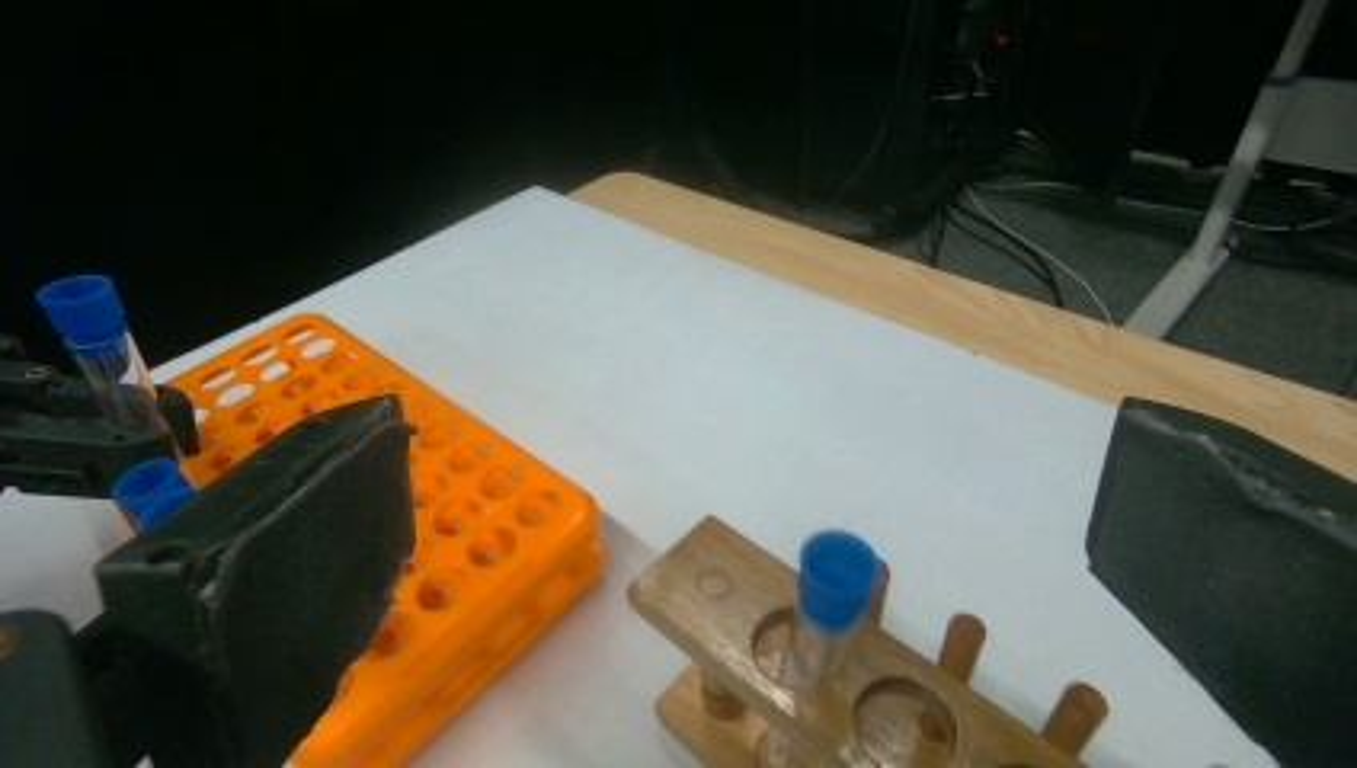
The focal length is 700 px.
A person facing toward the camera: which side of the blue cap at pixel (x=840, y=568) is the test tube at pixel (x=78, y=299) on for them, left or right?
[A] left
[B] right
[B] right
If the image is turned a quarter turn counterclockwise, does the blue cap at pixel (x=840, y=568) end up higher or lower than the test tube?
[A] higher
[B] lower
[A] higher
